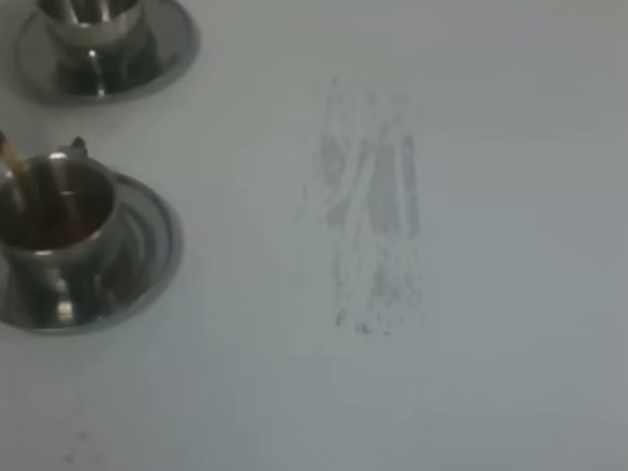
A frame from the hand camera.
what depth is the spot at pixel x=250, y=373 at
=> About 42.9cm from the camera.
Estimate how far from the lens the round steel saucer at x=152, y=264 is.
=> I'd say 46.1cm.
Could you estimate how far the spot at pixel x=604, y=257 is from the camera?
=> I'd say 47.0cm.
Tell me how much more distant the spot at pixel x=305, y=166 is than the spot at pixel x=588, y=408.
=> Just about 9.2cm.
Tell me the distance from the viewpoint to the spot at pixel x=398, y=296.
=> Approximately 45.6cm.
